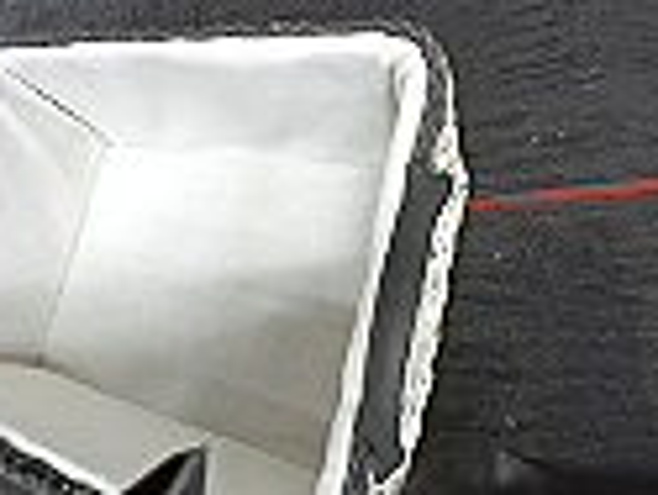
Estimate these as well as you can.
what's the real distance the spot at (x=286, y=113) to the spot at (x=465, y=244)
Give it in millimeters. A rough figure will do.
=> 168 millimeters
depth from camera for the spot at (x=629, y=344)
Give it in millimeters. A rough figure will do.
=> 321 millimeters
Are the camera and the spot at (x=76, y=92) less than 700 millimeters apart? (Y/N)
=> Y
